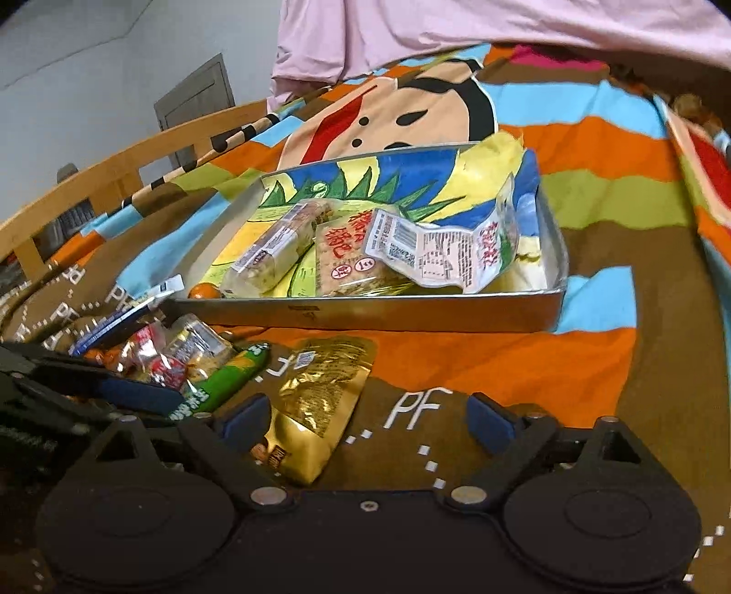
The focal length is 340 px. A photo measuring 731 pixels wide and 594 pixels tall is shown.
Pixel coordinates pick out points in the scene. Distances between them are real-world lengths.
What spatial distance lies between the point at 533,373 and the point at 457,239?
135 mm

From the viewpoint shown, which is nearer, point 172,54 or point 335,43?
point 335,43

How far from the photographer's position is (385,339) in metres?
0.217

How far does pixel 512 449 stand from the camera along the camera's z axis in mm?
74

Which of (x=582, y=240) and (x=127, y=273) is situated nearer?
(x=582, y=240)

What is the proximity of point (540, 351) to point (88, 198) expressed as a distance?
729mm

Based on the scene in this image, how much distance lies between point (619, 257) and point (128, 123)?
2.603 m

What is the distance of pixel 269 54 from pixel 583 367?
1408mm

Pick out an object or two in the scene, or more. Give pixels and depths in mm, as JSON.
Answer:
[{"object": "gold packet", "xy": [314, 406], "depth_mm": 176}, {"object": "wooden rail", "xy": [92, 182], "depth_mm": 445}, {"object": "green stick snack", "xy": [219, 379], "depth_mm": 208}, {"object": "metal tray", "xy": [389, 316], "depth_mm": 211}, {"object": "white packet", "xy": [439, 250], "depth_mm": 245}]

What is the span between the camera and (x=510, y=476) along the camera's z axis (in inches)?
2.36

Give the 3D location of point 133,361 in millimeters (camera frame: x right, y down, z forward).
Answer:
(-170, 32, 203)

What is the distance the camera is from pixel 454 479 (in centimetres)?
12.7

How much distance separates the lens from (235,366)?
0.219 meters

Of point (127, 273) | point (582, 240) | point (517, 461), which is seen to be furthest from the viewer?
point (127, 273)

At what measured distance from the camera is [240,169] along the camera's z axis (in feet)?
1.546

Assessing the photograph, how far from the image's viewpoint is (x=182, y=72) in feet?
4.162

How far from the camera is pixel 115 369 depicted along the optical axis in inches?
7.84

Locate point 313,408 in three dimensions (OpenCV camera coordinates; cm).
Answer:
(-3.0, 4.9, 17.5)
